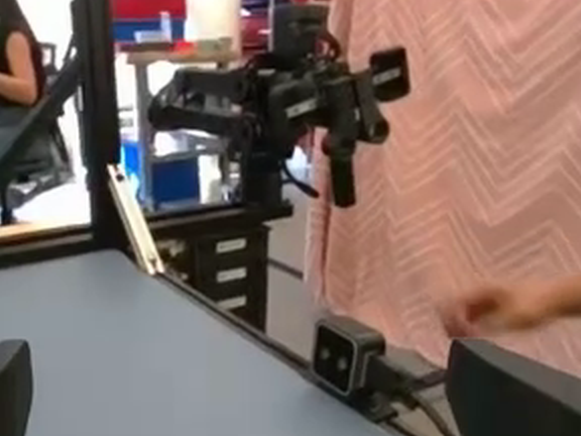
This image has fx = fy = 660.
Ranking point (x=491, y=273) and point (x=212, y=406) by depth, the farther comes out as point (x=491, y=273).
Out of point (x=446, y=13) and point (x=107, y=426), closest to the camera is point (x=107, y=426).
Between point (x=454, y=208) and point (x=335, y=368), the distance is 206 cm.
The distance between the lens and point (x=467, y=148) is 236 cm.
